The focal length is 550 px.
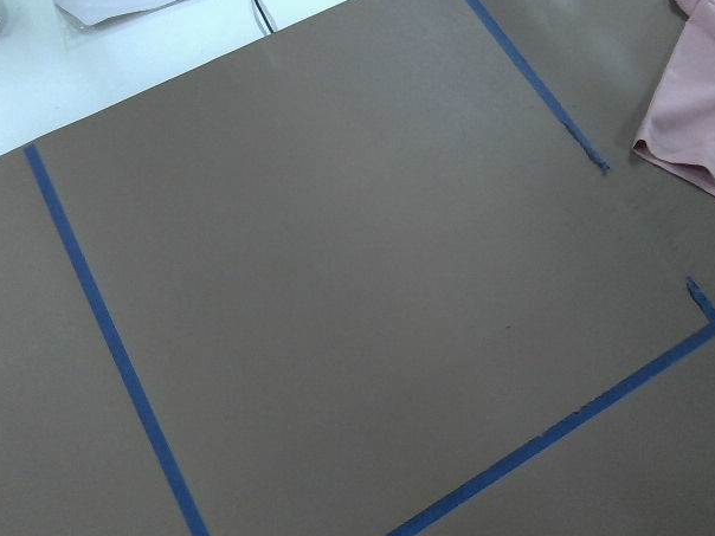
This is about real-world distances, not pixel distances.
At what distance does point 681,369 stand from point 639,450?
0.227 ft

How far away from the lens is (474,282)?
1.388 ft

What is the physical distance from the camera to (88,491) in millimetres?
370

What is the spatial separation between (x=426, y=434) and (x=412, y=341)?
6.7 cm

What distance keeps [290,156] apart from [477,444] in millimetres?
263

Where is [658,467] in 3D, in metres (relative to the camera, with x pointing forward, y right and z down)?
(0.387, 0.211, 0.140)

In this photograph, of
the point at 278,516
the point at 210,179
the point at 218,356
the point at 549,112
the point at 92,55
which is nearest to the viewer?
the point at 278,516

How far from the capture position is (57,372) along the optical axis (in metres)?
0.392

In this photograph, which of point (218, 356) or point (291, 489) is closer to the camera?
point (291, 489)

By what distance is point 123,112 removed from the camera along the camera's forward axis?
45.4cm

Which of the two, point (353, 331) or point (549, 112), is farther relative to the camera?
point (549, 112)

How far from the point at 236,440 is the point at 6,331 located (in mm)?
187

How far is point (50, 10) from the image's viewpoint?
587mm

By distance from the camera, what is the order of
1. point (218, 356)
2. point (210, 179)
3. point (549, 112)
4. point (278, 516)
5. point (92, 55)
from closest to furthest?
point (278, 516)
point (218, 356)
point (210, 179)
point (549, 112)
point (92, 55)

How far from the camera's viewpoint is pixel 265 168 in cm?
44.4

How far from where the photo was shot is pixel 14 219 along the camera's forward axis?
1.391 ft

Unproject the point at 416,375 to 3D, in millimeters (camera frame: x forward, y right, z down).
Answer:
(401, 43, 78)

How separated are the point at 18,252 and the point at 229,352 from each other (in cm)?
18.0

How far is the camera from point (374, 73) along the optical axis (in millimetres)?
474

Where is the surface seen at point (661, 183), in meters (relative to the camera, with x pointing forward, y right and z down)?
(0.453, 0.249, -0.069)

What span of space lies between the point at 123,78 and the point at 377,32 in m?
0.273

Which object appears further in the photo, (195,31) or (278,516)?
(195,31)

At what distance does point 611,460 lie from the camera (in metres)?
0.387
